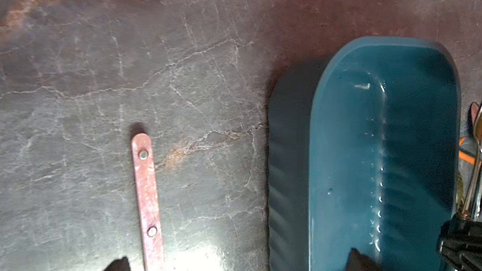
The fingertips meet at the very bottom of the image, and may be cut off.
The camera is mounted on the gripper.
Operator: Left or right: where is the pink handle seen at (148, 201) relative to the jaws?
Robot: left
Operator: Can you tell how far the pink handle seen at (148, 201) is from the camera? Roughly is fine.
Robot: 173 mm
Operator: Do we move right or left to line up with the box seen at (293, 193)?
Robot: right
Operator: fingertips to the box seen at (293, 193), forward component along the tool axis only? Roughly is fine.
Robot: 78 mm
